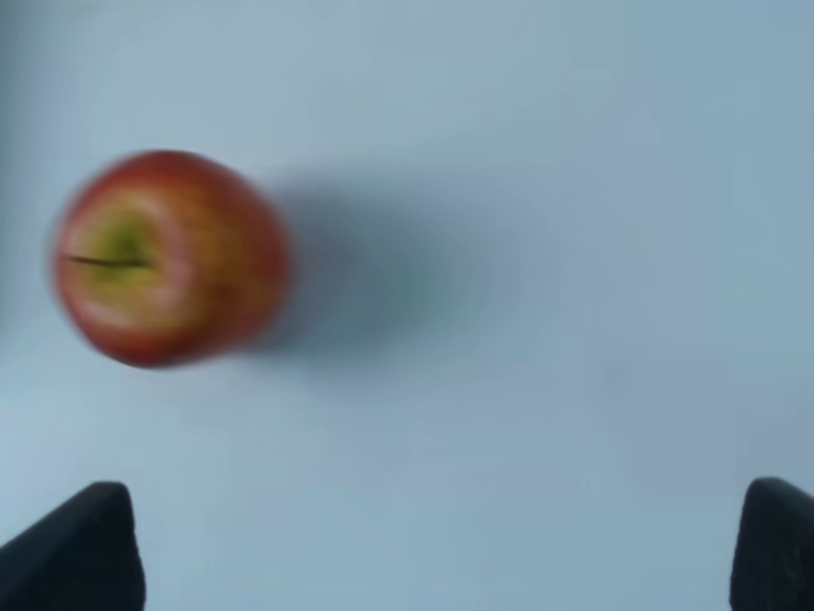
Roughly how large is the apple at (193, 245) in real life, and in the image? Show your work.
True size ~ 7.7 cm
Edges: (66, 309), (270, 207)
Size in pixels = sqrt((270 - 66)**2 + (309 - 207)**2) = 228 px
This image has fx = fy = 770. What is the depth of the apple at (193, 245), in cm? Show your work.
Distance from the camera = focal length * true size / size in pixels = 770 * 7.7 / 228 = 26.0 cm
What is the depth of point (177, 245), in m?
0.255
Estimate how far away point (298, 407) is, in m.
0.326
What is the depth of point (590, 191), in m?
0.312
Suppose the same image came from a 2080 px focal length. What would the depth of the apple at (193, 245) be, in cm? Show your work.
Distance from the camera = focal length * true size / size in pixels = 2080 * 7.7 / 228 = 70.2 cm
